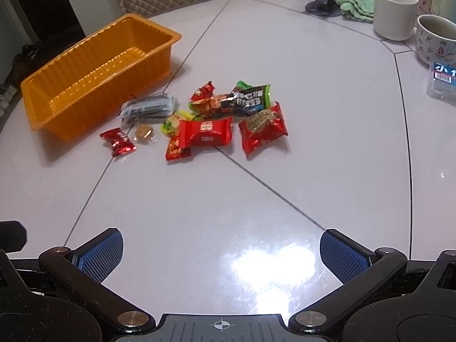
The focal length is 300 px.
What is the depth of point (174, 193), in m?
0.351
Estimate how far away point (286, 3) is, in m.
0.614
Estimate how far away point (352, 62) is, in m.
0.444
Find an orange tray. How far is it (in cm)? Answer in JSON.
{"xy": [121, 45], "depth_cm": 58.1}
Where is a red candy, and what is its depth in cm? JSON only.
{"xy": [259, 129], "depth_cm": 34.8}
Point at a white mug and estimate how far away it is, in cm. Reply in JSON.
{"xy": [396, 5], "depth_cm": 40.1}
